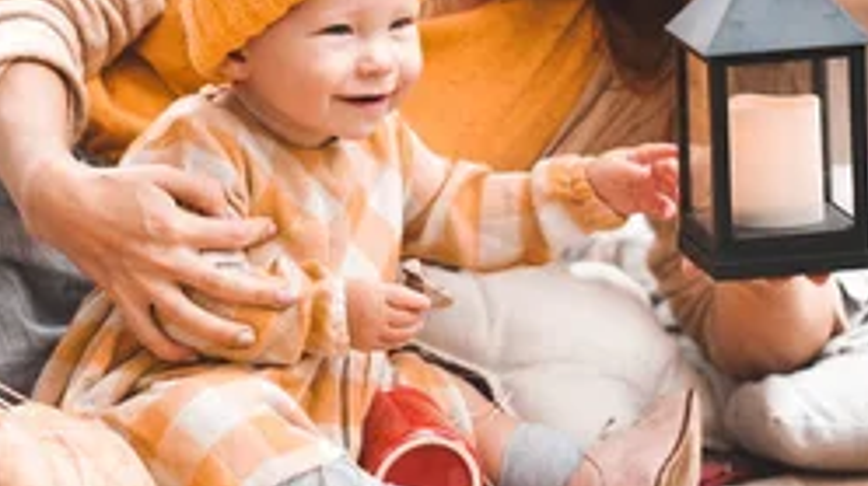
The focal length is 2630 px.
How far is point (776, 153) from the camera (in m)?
2.242
